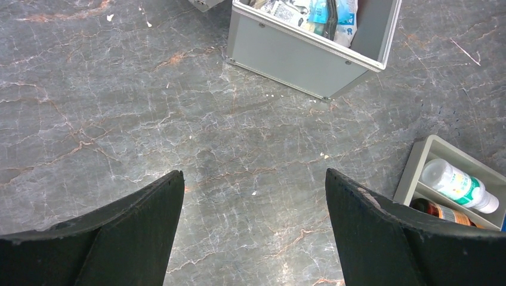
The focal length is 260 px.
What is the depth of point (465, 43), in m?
0.427
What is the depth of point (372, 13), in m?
0.305
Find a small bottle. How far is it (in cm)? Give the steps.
Location: (454, 184)
Edge pixels: (453, 200), (468, 174)
Apparent size = sqrt((468 - 453)^2 + (200 - 174)^2) = 30 px
Actual size: about 3.9 cm
Distance from the camera = focal length * actual size / apparent size = 260 * 3.9 / 30 = 33.8 cm
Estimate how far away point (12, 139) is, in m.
0.286
